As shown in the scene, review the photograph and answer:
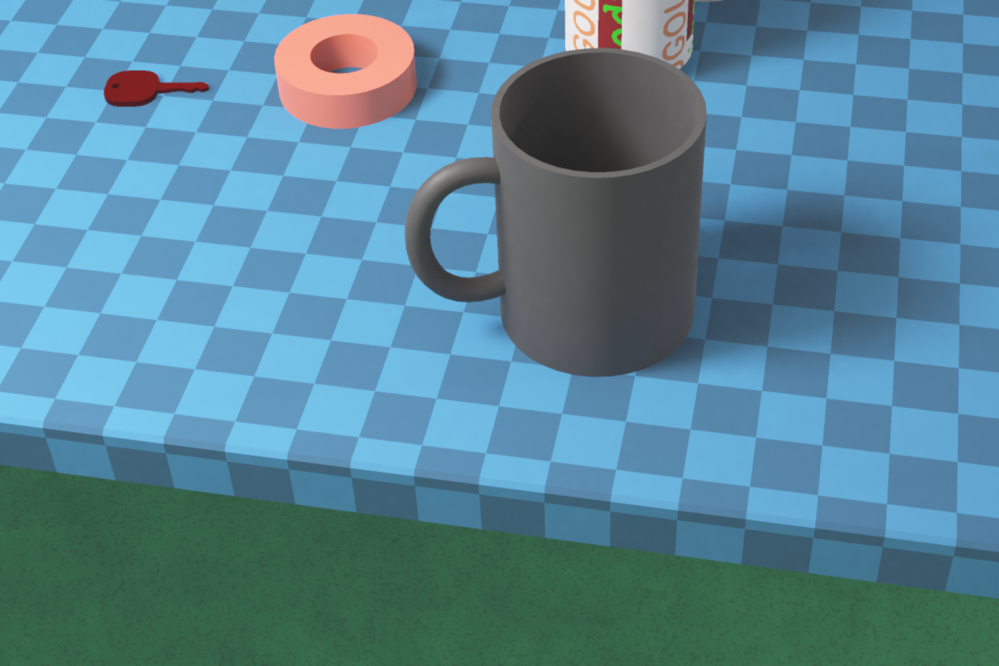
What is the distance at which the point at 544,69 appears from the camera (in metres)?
0.653

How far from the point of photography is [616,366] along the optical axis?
0.666 m

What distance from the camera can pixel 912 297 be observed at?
0.696 m

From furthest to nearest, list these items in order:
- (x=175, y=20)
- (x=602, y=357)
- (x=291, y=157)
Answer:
(x=175, y=20)
(x=291, y=157)
(x=602, y=357)

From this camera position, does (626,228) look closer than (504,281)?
Yes

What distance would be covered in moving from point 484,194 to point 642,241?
0.471 feet

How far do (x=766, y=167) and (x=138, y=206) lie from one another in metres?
0.278

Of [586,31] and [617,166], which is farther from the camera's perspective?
[586,31]

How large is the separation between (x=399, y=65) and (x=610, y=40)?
0.322 feet

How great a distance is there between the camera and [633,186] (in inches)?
23.80

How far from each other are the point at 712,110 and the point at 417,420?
231 mm

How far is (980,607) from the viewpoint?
1.337 m

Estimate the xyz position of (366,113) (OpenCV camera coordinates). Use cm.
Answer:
(-6.1, -10.1, 78.6)

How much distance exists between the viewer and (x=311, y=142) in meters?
0.784

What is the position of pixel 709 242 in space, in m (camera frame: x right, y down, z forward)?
(0.089, -0.038, 0.724)

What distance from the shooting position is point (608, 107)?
0.672 meters

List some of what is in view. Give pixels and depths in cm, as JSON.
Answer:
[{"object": "key", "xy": [143, 88], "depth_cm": 81.3}, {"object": "mug", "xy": [584, 232], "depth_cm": 61.8}]

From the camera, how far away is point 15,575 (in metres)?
1.393
